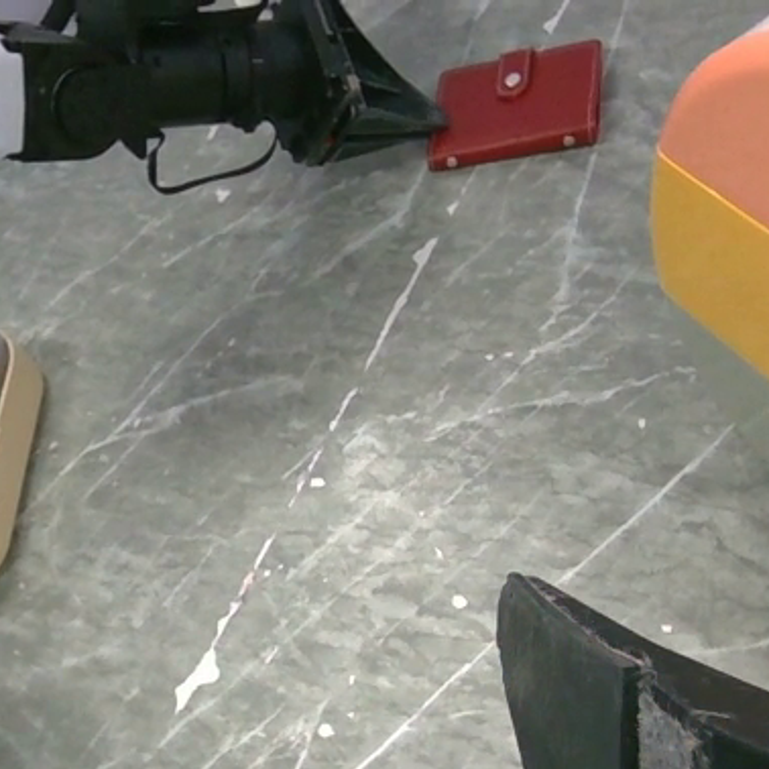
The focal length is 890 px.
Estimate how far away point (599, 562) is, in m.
0.43
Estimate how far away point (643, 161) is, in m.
0.52
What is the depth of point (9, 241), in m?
0.73
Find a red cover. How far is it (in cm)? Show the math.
Location: (519, 102)
Opposite edges: (447, 117), (602, 89)
Apparent span = sqrt((602 - 447)^2 + (117 - 89)^2) = 158 px
Real span ≈ 9.5 cm
Depth = focal length * real span / apparent span = 890 * 9.5 / 158 = 53.5 cm
